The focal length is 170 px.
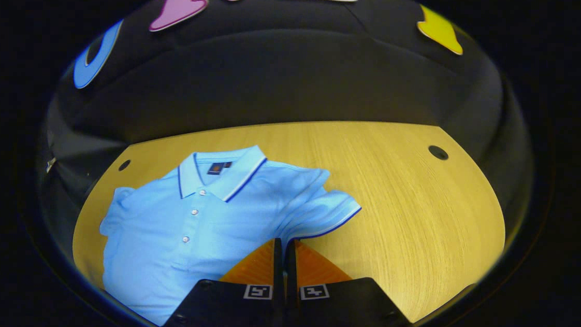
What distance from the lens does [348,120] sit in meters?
0.383

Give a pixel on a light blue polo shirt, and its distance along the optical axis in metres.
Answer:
(194, 230), 0.174 metres

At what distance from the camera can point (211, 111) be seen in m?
0.333

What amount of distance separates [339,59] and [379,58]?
8.3cm

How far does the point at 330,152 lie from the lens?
29.9 cm

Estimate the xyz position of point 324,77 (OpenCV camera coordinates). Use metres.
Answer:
(0.068, -0.187, 0.275)

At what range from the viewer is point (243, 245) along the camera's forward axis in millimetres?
163

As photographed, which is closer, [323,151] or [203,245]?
[203,245]

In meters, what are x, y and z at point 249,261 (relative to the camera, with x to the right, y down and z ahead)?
(-0.029, 0.081, 0.099)

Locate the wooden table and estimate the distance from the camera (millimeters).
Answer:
(417,204), 188 millimeters

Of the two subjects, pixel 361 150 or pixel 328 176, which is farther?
pixel 361 150

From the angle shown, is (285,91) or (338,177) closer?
(338,177)

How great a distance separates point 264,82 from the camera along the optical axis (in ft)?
0.919

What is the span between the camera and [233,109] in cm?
33.9

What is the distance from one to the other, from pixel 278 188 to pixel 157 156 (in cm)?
33.1

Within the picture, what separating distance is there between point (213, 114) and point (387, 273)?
454 mm

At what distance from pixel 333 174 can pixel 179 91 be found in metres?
0.360

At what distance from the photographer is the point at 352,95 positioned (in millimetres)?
310

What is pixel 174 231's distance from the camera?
170 mm
